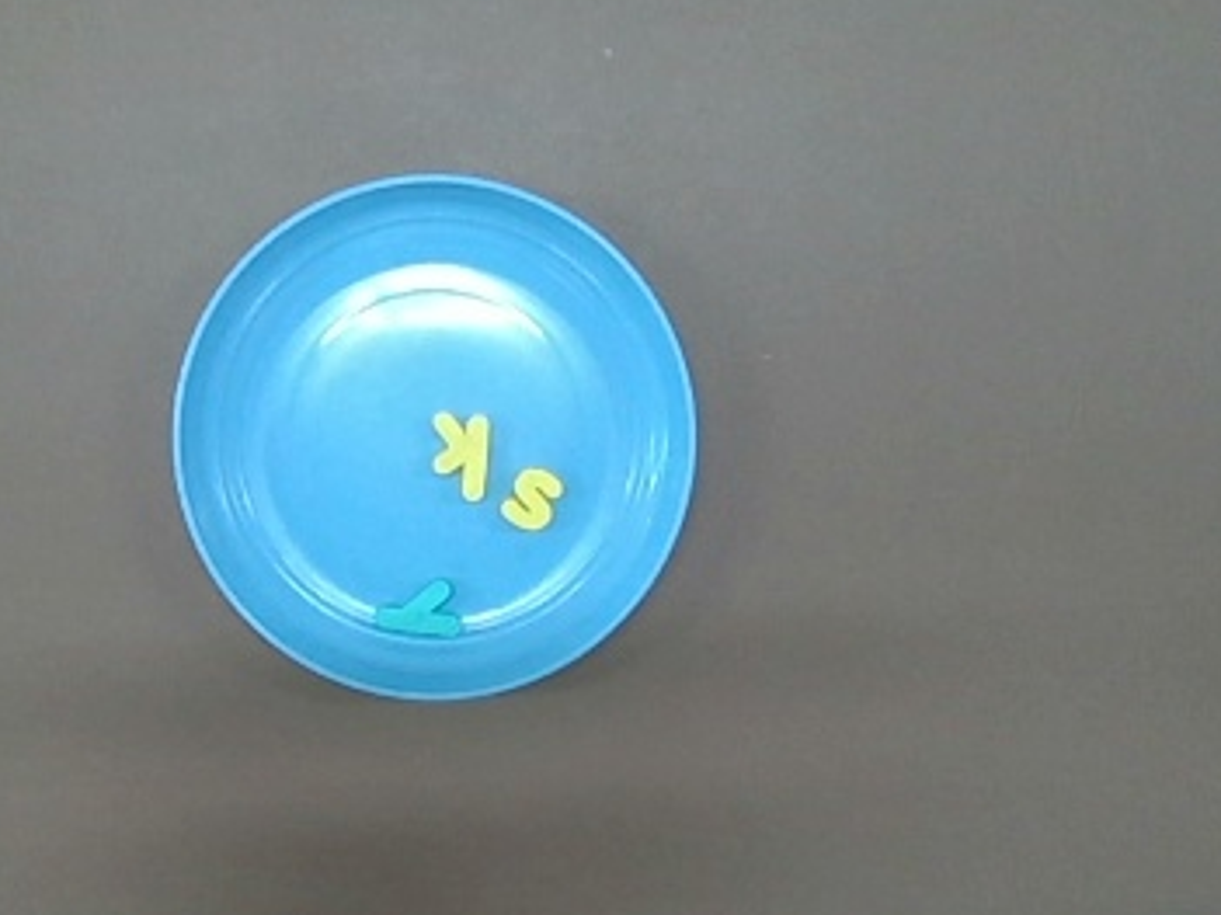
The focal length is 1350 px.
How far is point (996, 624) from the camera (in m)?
0.537
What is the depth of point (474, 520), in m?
0.529
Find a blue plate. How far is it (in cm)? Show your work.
Position in the image: (440, 412)
Opposite edges: (175, 438), (693, 438)
Size in pixels = 693 − 175 = 518 px
Real size ≈ 19.6 cm
Distance from the camera = focal length × real size ÷ size in pixels = 1350 × 19.6 ÷ 518 = 51.1 cm
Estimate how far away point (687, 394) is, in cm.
50.1
